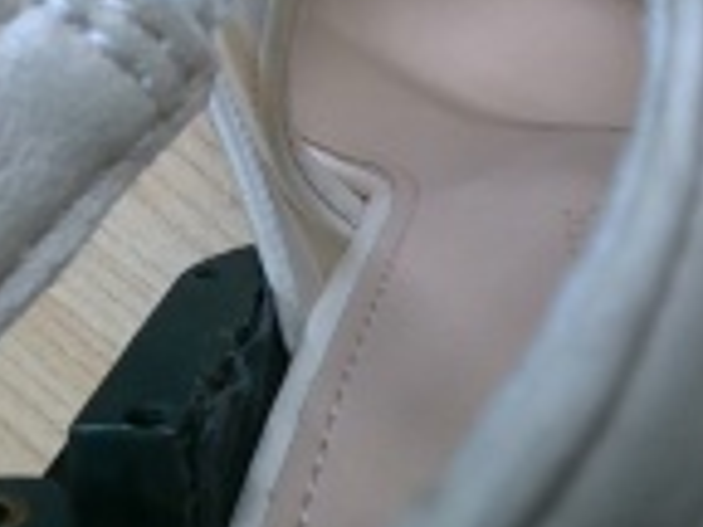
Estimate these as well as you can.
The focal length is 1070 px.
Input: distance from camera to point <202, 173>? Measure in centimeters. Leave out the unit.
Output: 17.4
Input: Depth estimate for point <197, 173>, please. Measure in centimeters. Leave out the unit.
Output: 17.5
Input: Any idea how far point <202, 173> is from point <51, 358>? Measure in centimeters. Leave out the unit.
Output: 3.8
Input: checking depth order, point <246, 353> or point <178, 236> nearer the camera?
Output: point <246, 353>
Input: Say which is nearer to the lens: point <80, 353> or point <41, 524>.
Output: point <41, 524>
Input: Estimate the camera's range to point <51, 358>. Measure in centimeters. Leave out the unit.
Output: 15.7
